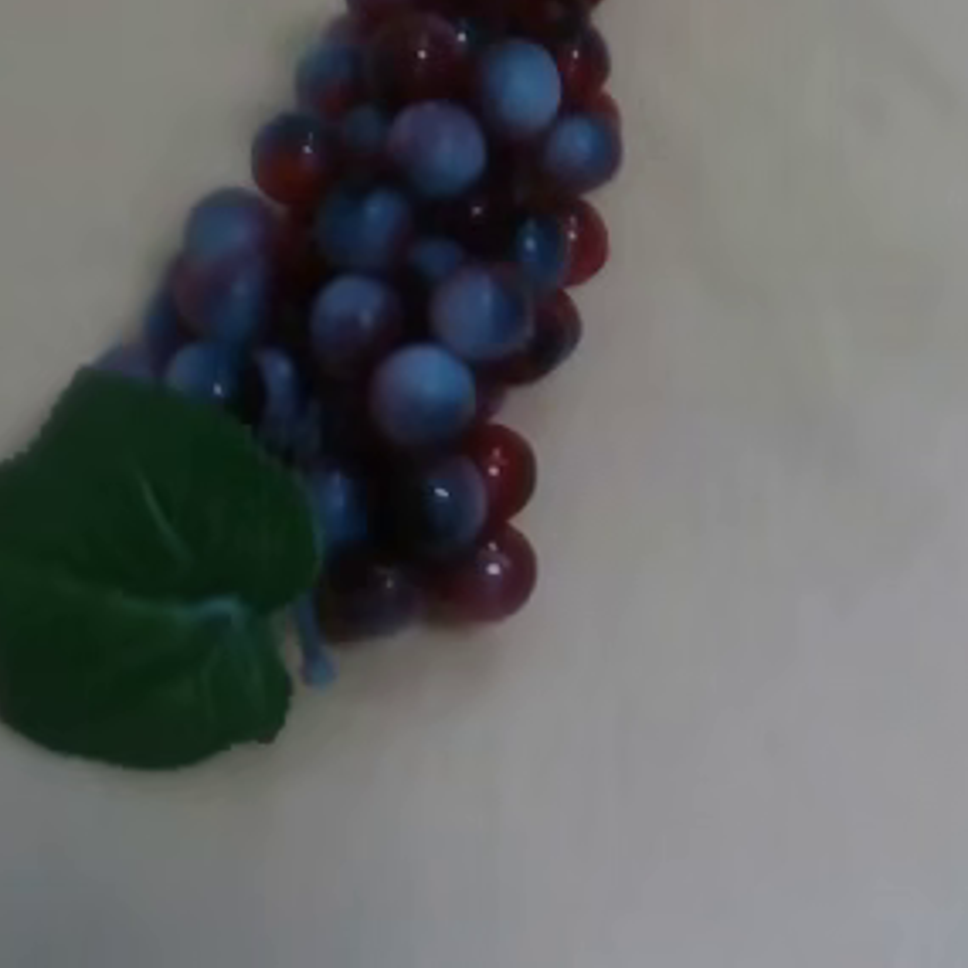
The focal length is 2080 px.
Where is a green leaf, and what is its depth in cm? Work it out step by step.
Location: (134, 551)
Edges: (76, 378), (203, 759)
Size in the image = √((203 - 76)² + (759 - 378)²) = 402 px
True size ≈ 7.0 cm
Depth = focal length · true size / size in the image = 2080 · 7.0 / 402 = 36.2 cm
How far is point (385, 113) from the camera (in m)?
0.390
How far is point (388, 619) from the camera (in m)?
0.369
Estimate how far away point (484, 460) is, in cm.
36.3
